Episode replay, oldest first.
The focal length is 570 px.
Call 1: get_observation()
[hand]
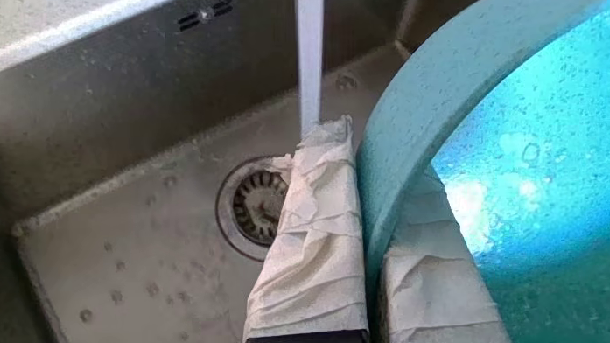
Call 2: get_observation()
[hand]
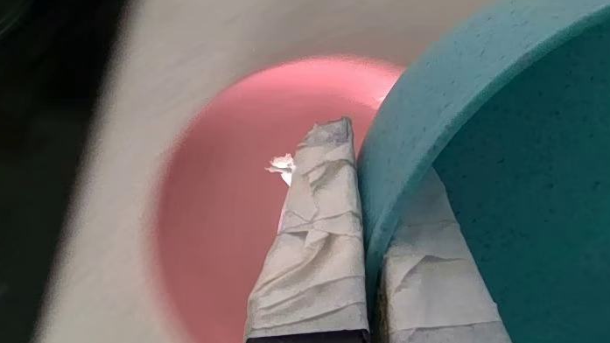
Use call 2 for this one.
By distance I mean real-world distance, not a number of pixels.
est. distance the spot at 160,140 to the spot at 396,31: 6.4 in
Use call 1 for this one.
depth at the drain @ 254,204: 23.2 in
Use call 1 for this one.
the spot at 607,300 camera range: 7.1 in
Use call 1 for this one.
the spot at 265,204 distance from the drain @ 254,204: 0.4 in
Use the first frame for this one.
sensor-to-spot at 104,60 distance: 17.5 in
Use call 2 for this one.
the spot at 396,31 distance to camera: 13.8 in
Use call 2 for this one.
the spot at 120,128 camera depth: 14.1 in
